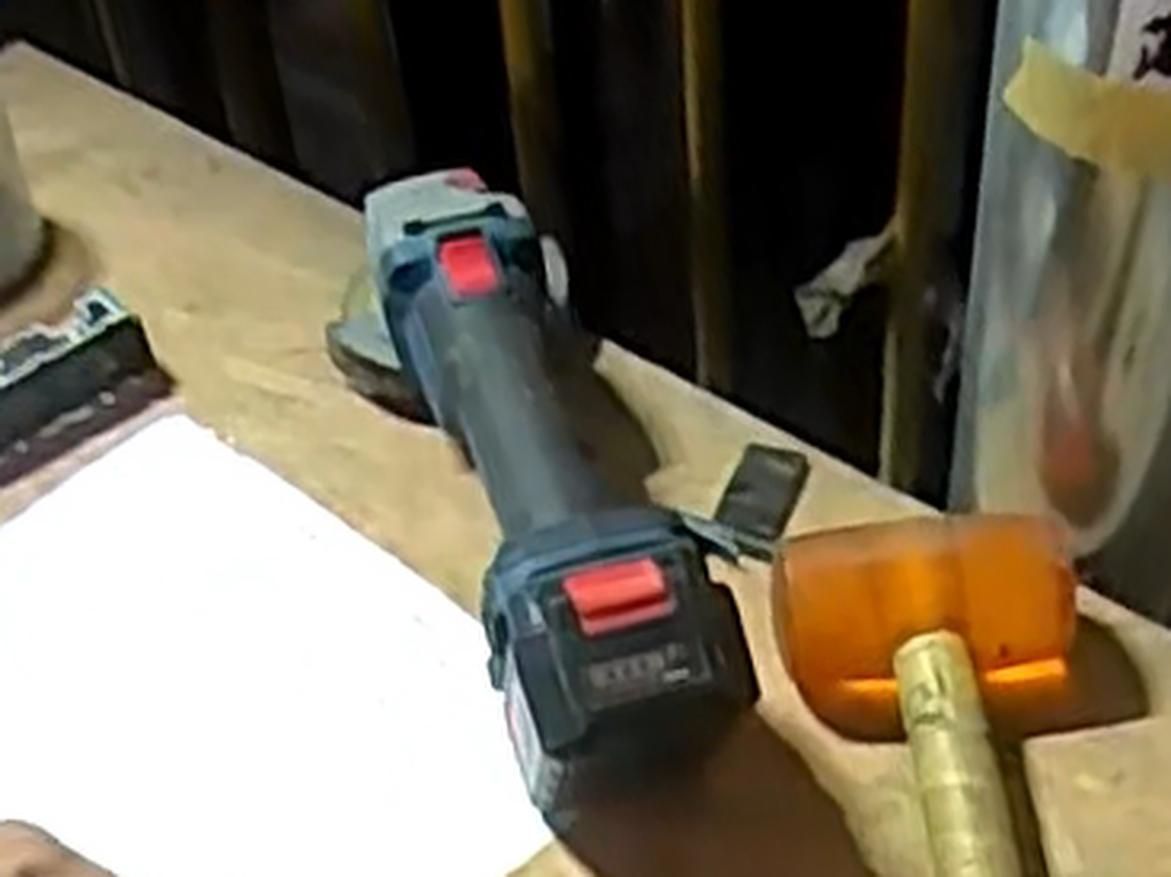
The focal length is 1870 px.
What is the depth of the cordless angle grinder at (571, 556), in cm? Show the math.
Edge pixels: (467, 169), (667, 778)
Physical span: about 25.4 cm
Span in the image = sqrt((667 - 467)^2 + (778 - 169)^2) = 641 px
Distance = focal length * physical span / span in the image = 1870 * 25.4 / 641 = 74.1 cm
